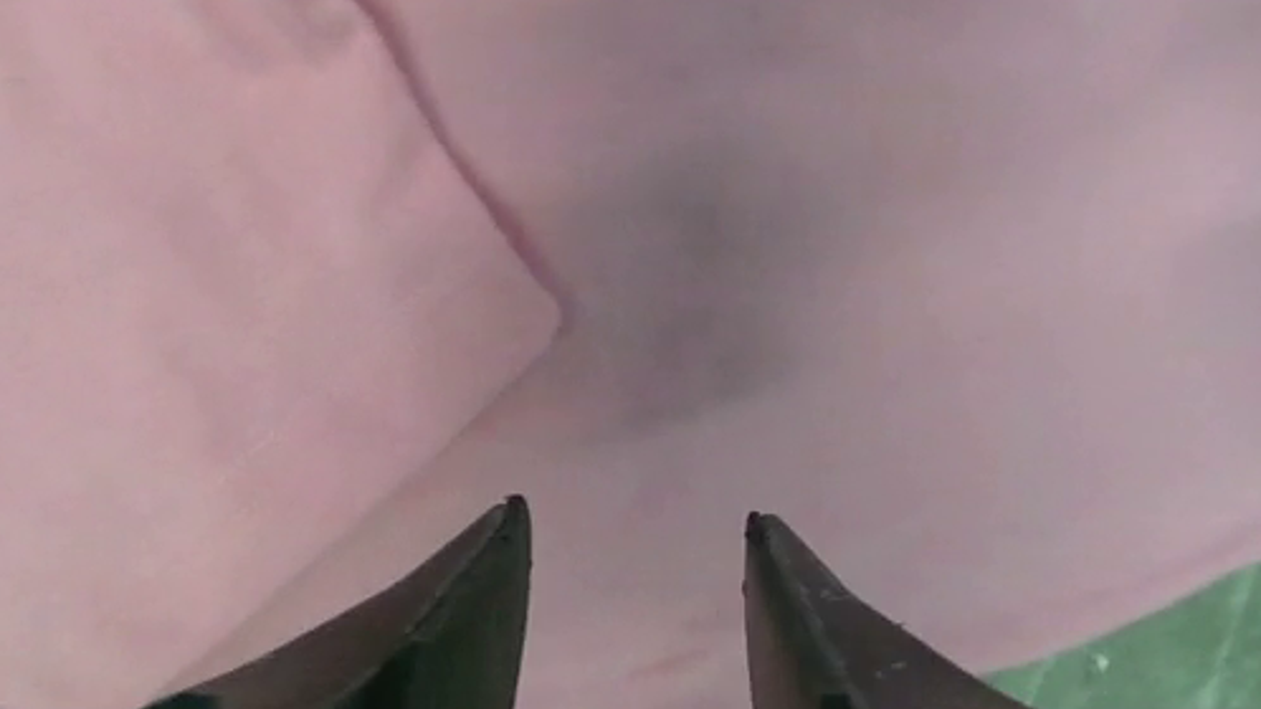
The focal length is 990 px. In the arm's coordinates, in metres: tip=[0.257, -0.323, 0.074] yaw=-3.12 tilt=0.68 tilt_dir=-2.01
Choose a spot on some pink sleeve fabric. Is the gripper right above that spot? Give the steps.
Pink sleeve fabric: pixel (198, 294)
Going straight down, the gripper lands at: (551, 424)
Offset right in the image ≈ -0.062 m
Offset up in the image ≈ 0.029 m
Image right, in the arm's axes = (cos(yaw), sin(yaw)) = (cos(-3.12), sin(-3.12)) = (-1.000, -0.022)
Image up, in the arm's axes = (-sin(yaw), cos(yaw)) = (0.022, -1.000)
Move = offset right * image right + offset up * image up = -0.062 * (-1.000, -0.022) + 0.029 * (0.022, -1.000) = (0.063, -0.028) m
New position = tip + move = (0.257, -0.323) + (0.063, -0.028) = (0.320, -0.351) m
Distance to move = sqrt(0.063^2 + (-0.028)^2) = 0.069 m
Lined up (within 0.02 m)? 0.069 >= 0.02, so no
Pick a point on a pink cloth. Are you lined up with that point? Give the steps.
Pink cloth: pixel (986, 178)
Going straight down, the gripper lands at: (551, 424)
Offset right in the image ≈ 0.096 m
Offset up in the image ≈ 0.048 m
Image right, in the arm's axes = (cos(yaw), sin(yaw)) = (cos(-3.12), sin(-3.12)) = (-1.000, -0.022)
Image up, in the arm's axes = (-sin(yaw), cos(yaw)) = (0.022, -1.000)
Move = offset right * image right + offset up * image up = 0.096 * (-1.000, -0.022) + 0.048 * (0.022, -1.000) = (-0.095, -0.050) m
New position = tip + move = (0.257, -0.323) + (-0.095, -0.050) = (0.162, -0.373) m
Distance to move = sqrt((-0.095)^2 + (-0.050)^2) = 0.107 m
Lined up (within 0.02 m)? 0.107 >= 0.02, so no
